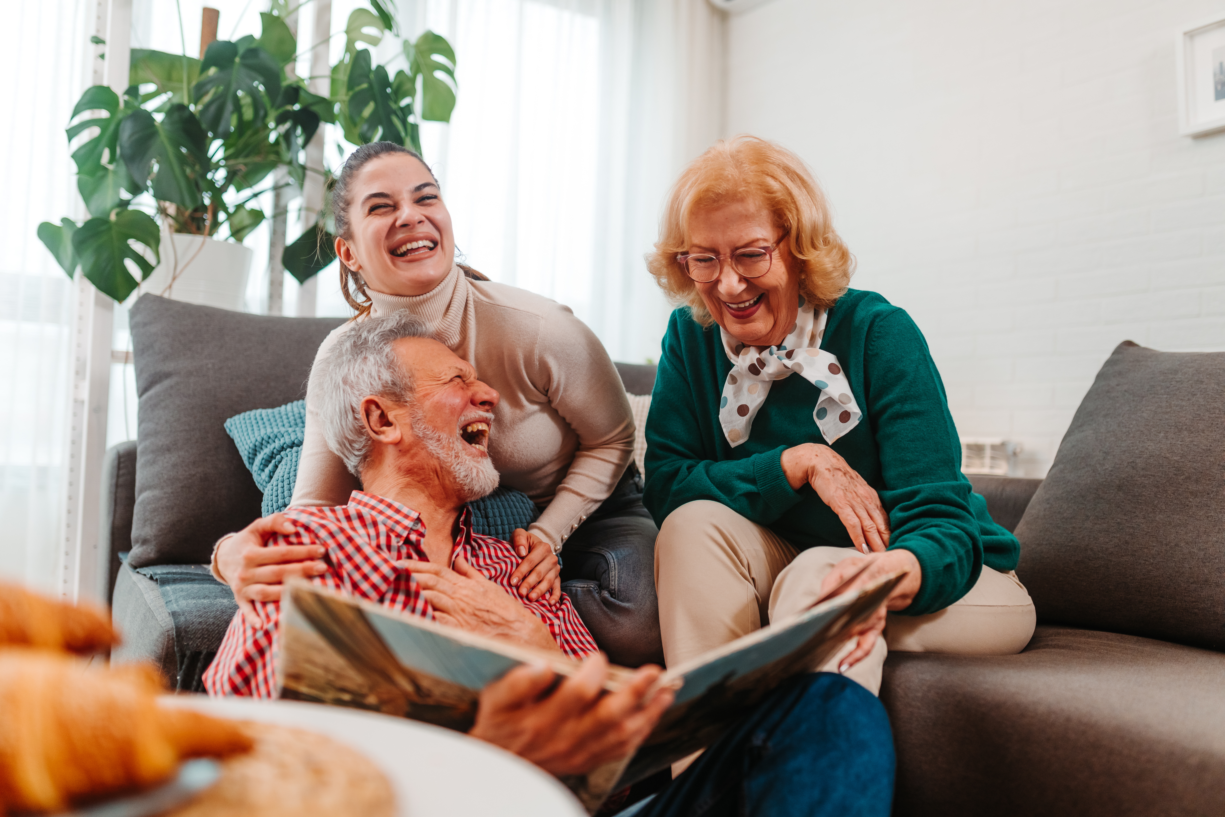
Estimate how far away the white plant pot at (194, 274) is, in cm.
230.7
